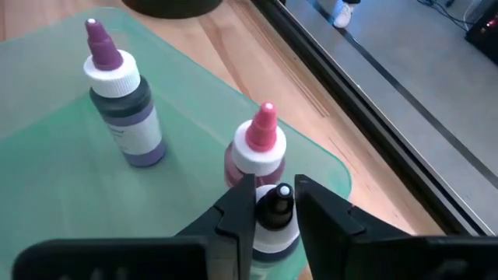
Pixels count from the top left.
If this photo were printed on clear film and viewed from the back, would the purple-tipped bottle at column 120, row 101 be on the right or left of the pink-tipped bottle at column 257, row 148?
Answer:
right
Pulling a string tight with the purple-tipped bottle at column 120, row 101 as the anchor and the pink-tipped bottle at column 257, row 148 as the far end, which way does it stretch in the image, right or left?
Answer:
right
